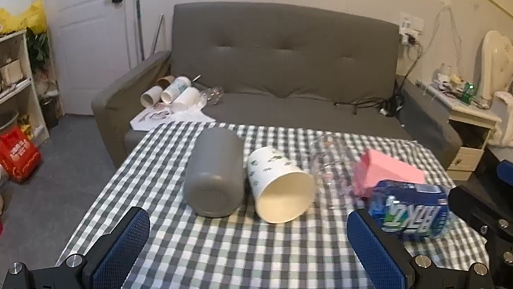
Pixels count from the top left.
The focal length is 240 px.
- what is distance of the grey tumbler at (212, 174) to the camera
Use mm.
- I'd say 252 mm.
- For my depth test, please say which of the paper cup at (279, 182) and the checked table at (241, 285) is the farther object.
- That would be the paper cup.
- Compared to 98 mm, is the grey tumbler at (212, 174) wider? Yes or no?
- no
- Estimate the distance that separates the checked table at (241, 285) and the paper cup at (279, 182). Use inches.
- About 4.6 in.
